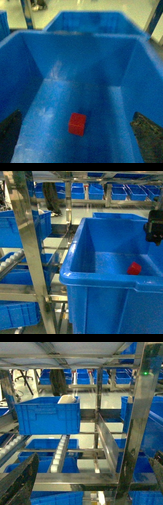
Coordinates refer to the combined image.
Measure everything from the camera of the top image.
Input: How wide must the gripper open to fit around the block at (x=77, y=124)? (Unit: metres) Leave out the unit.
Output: 0.04
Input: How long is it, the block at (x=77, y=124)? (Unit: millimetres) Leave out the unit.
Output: 52
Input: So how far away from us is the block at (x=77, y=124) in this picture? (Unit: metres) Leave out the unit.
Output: 0.30
